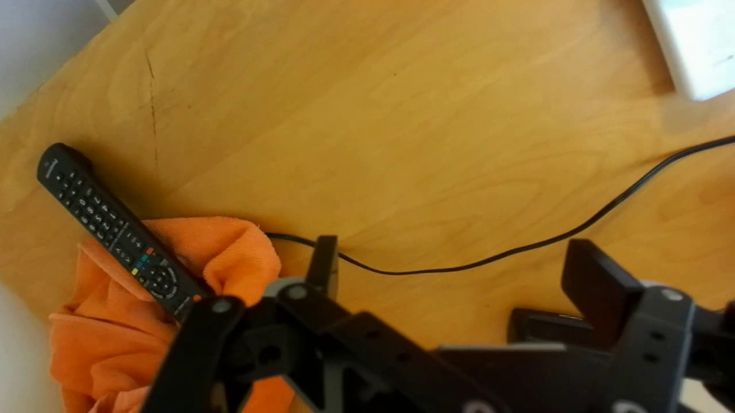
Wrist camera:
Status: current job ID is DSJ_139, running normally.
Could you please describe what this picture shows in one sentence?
A black remote control rests partly on a crumpled orange cloth on a wooden surface, with a thin black cable running across it, a white object at the upper right, and dark gripper parts in the foreground.
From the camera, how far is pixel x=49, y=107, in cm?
Pixel x=49, y=107 is at a depth of 39.0 cm.
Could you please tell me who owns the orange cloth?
Sorry, the photo can't tell me that.
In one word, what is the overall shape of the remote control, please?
Rectangular
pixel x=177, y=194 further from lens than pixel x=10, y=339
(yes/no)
No
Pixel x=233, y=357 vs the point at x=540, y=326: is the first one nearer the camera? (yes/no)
Yes
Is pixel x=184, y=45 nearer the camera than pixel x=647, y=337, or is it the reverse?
Depth-wise, of pixel x=184, y=45 and pixel x=647, y=337, the nearer is pixel x=647, y=337.
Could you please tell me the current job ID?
It is DSJ_139.
